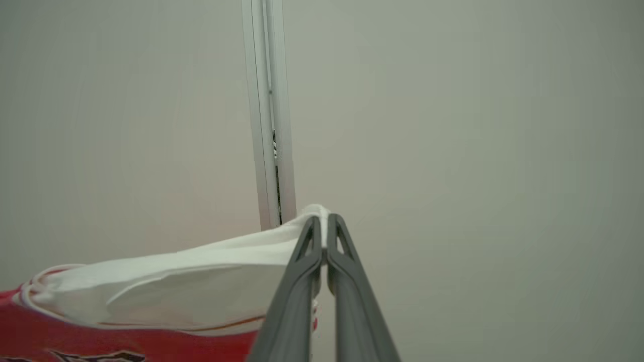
Could you tell me how far apart the spot at (476, 250) and the spot at (383, 208) really are? Tell me briefly. -> 18.4 centimetres or so.
Could you tell me how far apart the spot at (493, 208) and the spot at (341, 195) really are? Tell me briefly. -> 27.2 centimetres or so.
Could you tell me how far apart the spot at (212, 232) and the spot at (250, 70) really are? Tell me briefly. -> 31.7 centimetres or so.
If I'm looking through this camera, how far away is the spot at (383, 208)? Tell me briefly. -> 46.1 centimetres, roughly.
What depth would a depth sensor at the camera report for the spot at (476, 250)? Tell me briefly. -> It's about 44.9 centimetres away.
Quick one: depth of the spot at (341, 195)? Tell me briefly. -> Roughly 46.7 centimetres from the viewpoint.
Need depth of the spot at (258, 156) from the camera. Tell me briefly. -> 47.3 centimetres, roughly.
